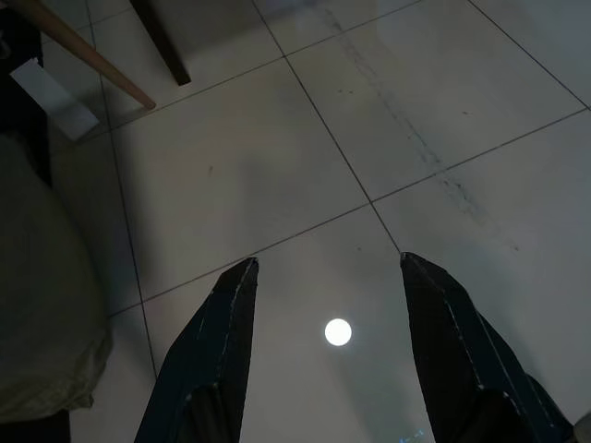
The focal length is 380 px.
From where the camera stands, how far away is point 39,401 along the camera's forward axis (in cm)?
68.1

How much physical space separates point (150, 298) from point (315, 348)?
14.76 inches

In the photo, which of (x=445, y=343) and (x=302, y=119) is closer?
(x=445, y=343)

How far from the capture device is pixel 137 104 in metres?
1.067

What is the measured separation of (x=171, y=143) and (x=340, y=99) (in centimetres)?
45.0

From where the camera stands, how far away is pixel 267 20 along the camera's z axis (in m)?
1.134

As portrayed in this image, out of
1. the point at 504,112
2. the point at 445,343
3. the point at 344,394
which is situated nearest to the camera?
the point at 445,343

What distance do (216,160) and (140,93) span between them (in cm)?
28.9

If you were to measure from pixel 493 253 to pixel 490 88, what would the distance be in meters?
0.418

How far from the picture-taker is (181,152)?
3.148 feet

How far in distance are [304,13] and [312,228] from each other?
0.705 metres

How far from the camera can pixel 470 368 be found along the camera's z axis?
0.070 m

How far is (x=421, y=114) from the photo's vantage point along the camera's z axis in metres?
0.893

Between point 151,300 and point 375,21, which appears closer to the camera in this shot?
point 151,300

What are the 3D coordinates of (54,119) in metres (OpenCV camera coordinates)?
(-0.708, -0.294, 1.089)

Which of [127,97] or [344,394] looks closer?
[344,394]

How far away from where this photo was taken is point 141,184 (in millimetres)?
938

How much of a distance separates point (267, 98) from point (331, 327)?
0.611 meters

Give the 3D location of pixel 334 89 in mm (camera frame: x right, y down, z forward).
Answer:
(94, -337, 968)

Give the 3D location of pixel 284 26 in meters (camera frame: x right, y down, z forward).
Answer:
(-0.040, -0.575, 1.109)

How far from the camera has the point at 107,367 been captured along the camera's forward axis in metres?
0.774

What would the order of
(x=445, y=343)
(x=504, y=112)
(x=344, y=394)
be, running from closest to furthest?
(x=445, y=343)
(x=344, y=394)
(x=504, y=112)

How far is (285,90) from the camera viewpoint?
99.4 cm
